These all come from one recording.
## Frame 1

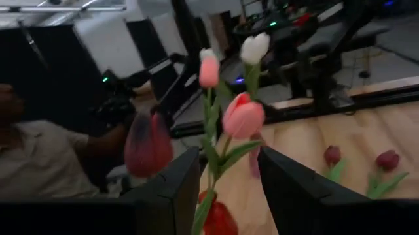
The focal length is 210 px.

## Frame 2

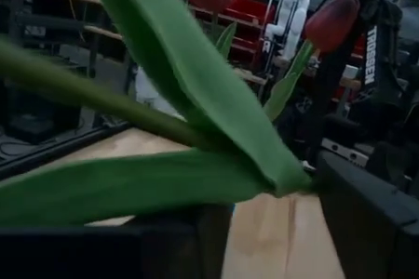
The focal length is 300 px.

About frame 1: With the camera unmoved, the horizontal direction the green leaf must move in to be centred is left.
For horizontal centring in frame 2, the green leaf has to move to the right.
